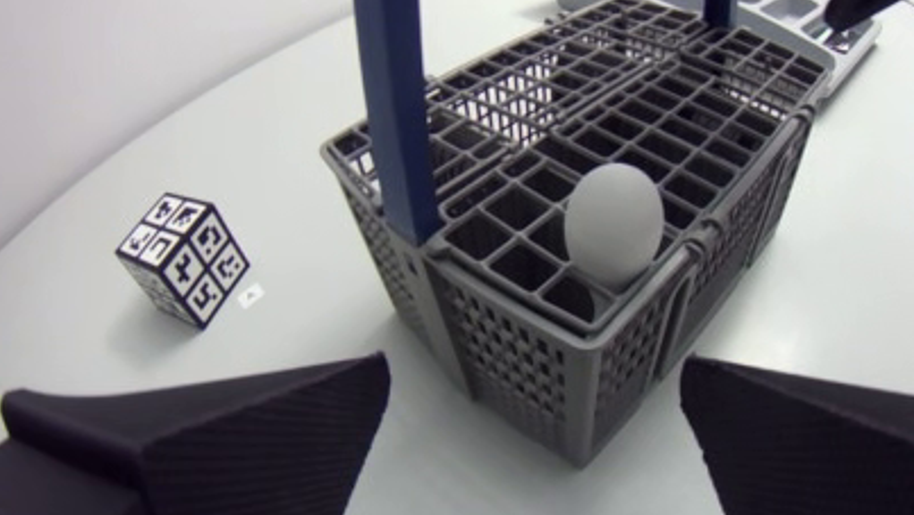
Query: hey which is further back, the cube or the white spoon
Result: The cube.
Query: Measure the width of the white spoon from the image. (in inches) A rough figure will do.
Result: 1 inch.
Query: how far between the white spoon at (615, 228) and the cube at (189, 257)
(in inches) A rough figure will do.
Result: 11 inches.
